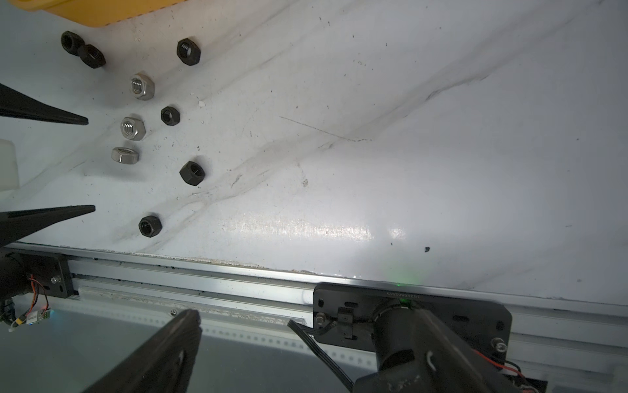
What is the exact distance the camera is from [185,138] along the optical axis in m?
0.264

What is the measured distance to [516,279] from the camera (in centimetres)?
21.5

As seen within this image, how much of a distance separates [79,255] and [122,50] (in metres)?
0.294

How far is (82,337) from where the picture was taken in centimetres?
37.3

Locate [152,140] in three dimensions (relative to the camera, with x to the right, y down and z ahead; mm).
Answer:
(-192, -65, 275)

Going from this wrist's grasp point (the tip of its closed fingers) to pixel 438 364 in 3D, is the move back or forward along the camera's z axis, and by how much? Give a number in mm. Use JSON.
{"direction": "back", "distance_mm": 17}

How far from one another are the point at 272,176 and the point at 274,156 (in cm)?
2.1

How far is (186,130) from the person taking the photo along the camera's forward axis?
0.858ft

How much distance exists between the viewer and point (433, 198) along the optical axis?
0.217 meters

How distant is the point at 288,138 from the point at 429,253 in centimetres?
18.6

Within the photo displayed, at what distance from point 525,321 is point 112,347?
0.573 metres

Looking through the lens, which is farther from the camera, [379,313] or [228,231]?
[228,231]

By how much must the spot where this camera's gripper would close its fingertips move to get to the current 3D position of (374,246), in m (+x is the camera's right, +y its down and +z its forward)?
(0.074, 0.000, 0.144)

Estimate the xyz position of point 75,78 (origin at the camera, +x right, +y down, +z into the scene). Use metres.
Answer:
(-0.297, -0.142, 0.281)

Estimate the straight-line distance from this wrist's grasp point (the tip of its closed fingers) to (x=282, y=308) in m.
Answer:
0.205

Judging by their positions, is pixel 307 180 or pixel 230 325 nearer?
pixel 307 180

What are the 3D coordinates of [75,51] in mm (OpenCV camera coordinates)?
(-281, -165, 267)

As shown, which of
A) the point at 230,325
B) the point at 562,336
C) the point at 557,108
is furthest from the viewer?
the point at 230,325

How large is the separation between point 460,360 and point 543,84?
0.233m

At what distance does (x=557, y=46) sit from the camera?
0.177 meters

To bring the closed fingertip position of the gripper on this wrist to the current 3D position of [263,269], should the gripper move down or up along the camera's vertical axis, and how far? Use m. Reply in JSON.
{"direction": "down", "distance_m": 0.034}

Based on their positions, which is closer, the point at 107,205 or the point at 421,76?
the point at 421,76

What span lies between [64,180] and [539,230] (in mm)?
580

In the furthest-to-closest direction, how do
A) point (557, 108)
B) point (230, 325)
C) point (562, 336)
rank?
point (230, 325)
point (562, 336)
point (557, 108)

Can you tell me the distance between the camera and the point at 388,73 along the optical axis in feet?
0.674

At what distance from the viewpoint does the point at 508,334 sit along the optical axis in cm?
21.6

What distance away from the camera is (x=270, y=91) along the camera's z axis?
0.232 meters
